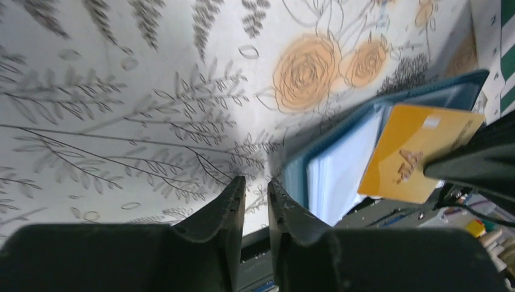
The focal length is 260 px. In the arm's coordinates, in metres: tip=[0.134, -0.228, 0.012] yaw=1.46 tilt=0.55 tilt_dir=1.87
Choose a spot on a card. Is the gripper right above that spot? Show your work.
Card: at (426, 131)
Where the gripper would land: (250, 176)
Error right in the image ≈ 0.112 m
Error up in the image ≈ 0.013 m
Image right, in the arm's axes = (cos(yaw), sin(yaw)) = (cos(1.46), sin(1.46)) = (0.111, 0.994)
Image up, in the arm's axes = (-sin(yaw), cos(yaw)) = (-0.994, 0.111)
Move = error right × image right + error up × image up = 0.112 × (0.111, 0.994) + 0.013 × (-0.994, 0.111) = (0.000, 0.113) m
Target = tip + move = (0.134, -0.228) + (0.000, 0.113) = (0.134, -0.115) m
Distance to move = √(0.000² + 0.113²) = 0.113 m
Lined up (within 0.02 m)? 0.113 ≥ 0.02, so no
